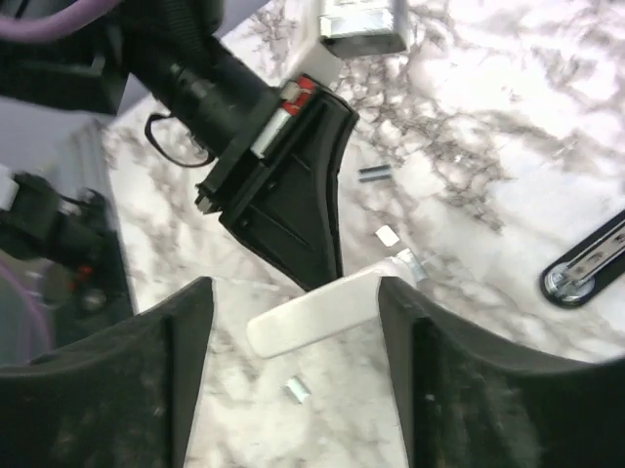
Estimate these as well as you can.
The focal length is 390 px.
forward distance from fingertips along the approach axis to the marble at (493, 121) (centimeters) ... 24.8
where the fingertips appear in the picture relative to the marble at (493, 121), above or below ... below
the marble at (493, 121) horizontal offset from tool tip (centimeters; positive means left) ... -19.0
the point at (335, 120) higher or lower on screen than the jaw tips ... higher
